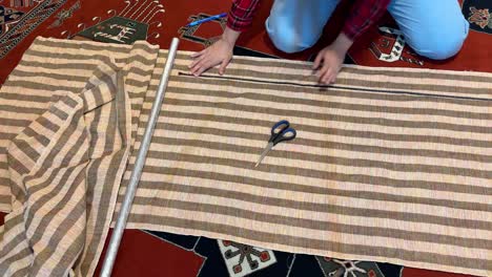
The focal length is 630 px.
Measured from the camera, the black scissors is 1.81 m away.
